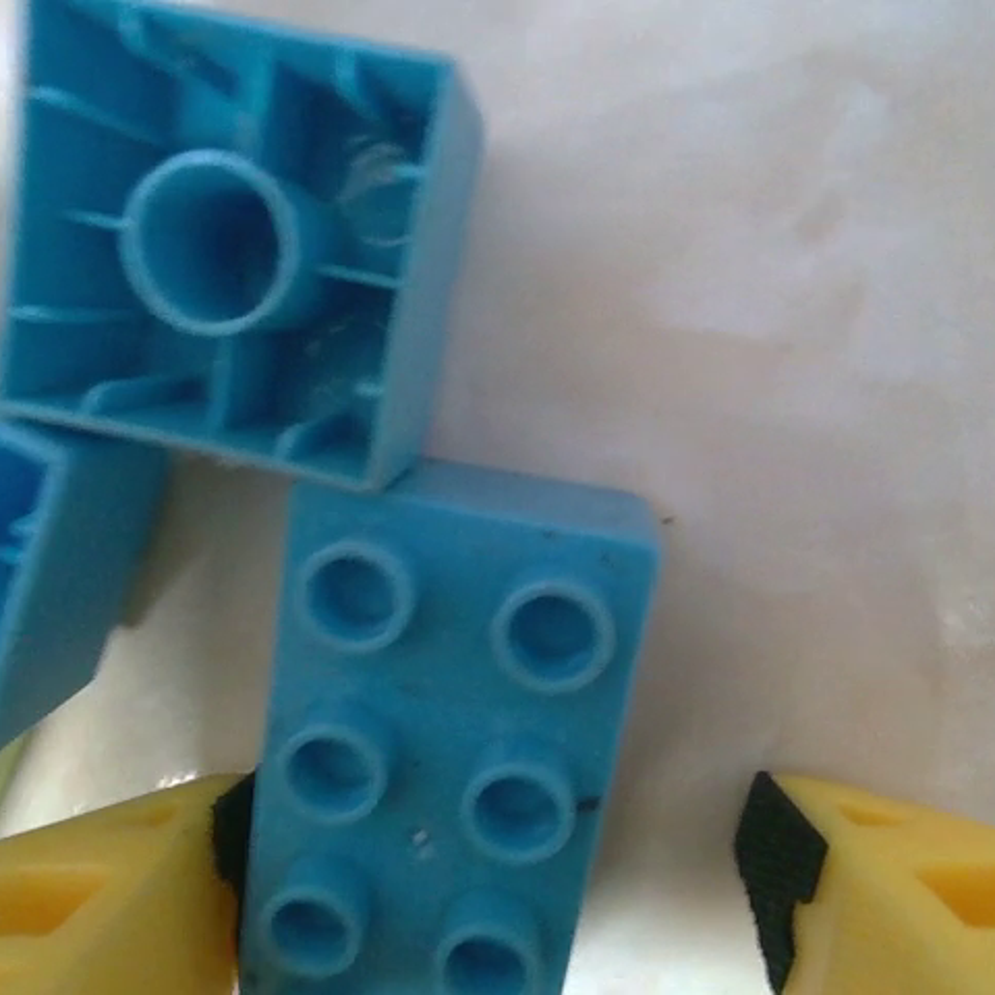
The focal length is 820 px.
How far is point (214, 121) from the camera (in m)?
0.075
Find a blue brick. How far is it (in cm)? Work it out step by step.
Location: (465, 612)
Opposite edges: (269, 719), (613, 759)
Size in pixels = √((613 − 269)² + (759 − 719)²) = 346 px
Actual size ≈ 3.1 cm
Distance from the camera = focal length × actual size ÷ size in pixels = 820 × 3.1 ÷ 346 = 7.3 cm
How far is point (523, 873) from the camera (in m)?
0.076
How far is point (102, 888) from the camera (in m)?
0.066
